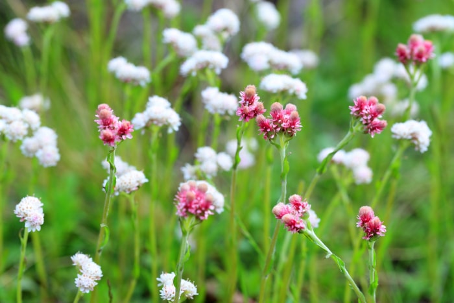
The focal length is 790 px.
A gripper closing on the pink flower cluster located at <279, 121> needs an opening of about 1.5cm.
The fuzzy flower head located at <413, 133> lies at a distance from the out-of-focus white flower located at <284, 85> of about 6.1cm.
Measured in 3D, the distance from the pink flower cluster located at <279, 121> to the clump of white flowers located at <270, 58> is 10.1cm.
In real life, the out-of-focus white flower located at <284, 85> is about 2.1cm long.
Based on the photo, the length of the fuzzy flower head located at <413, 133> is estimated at 1.7cm.
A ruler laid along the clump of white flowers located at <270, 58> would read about 3.0cm.
